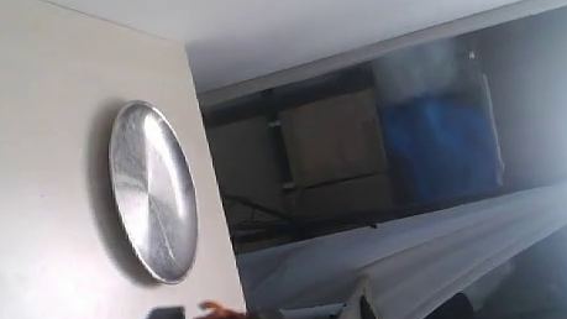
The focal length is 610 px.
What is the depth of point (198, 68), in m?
1.148
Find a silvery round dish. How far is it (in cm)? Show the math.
Location: (148, 167)
Edge pixels: (132, 103), (176, 280)
Apparent span = √((176 - 132)² + (280 - 103)²) = 182 px
True span ≈ 20.1 cm
Depth = focal length · true span / apparent span = 610 · 20.1 / 182 = 67.4 cm
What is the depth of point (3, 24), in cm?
49.9
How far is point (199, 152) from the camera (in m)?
0.861
